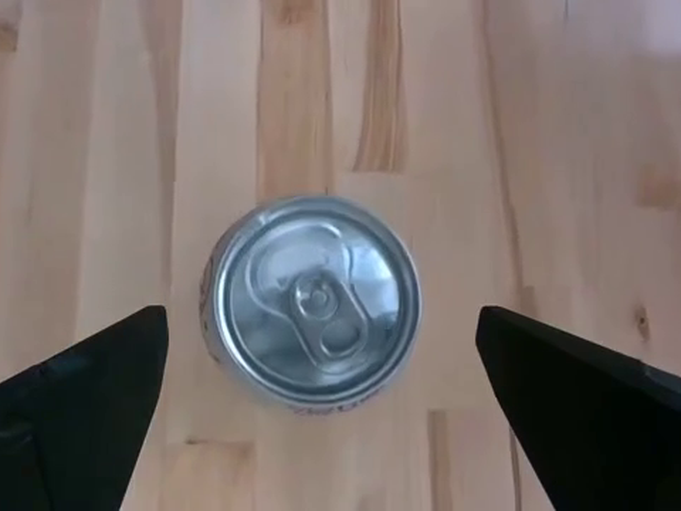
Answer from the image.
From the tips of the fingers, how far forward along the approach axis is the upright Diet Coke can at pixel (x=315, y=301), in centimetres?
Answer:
1.1
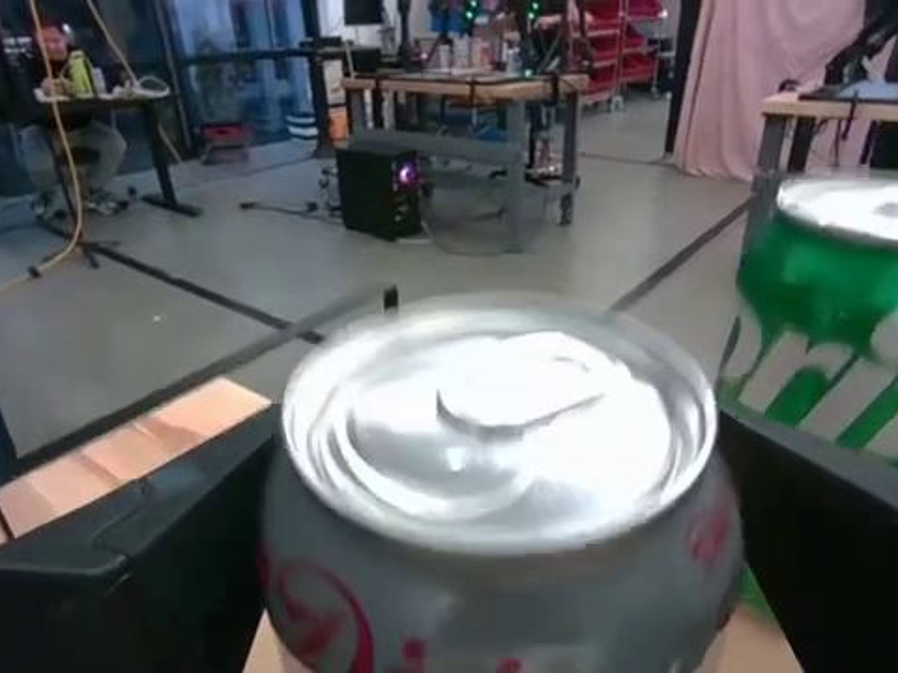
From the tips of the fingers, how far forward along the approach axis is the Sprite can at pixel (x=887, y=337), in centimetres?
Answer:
2.4
